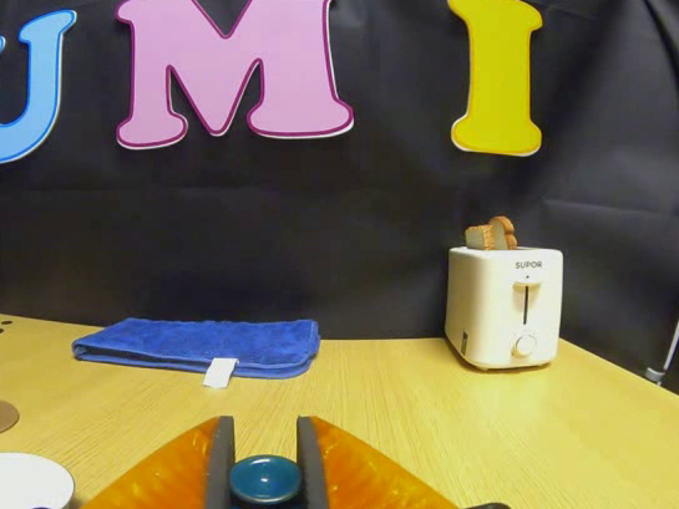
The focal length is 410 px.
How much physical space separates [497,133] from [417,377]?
1.349 feet

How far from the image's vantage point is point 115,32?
0.497 m

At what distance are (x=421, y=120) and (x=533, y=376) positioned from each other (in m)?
0.425

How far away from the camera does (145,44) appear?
1.656 feet

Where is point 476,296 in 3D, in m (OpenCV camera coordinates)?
(0.168, 0.057, 0.465)

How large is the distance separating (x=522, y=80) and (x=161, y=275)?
0.697 metres

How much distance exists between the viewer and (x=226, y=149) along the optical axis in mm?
567

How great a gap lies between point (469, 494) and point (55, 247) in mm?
751

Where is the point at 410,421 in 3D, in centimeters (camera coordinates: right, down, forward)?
(7.4, 17.8, 34.7)

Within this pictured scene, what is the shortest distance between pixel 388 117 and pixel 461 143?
0.389 ft

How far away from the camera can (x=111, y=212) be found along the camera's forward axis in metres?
0.587

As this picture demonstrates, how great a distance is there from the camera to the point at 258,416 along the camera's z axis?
35.8 centimetres

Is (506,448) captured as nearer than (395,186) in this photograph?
Yes

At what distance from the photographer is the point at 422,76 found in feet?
1.754

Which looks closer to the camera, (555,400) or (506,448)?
(506,448)

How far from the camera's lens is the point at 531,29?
19.62 inches

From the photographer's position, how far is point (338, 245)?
0.614 metres

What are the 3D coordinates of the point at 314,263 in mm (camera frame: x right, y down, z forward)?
(-38, 16, 622)

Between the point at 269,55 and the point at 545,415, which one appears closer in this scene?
the point at 545,415

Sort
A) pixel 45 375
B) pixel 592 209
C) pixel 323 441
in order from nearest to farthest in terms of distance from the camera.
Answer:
pixel 323 441, pixel 45 375, pixel 592 209

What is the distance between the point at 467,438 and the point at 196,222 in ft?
1.680

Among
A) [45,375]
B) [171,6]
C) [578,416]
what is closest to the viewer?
[578,416]

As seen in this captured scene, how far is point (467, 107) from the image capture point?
54.5 cm
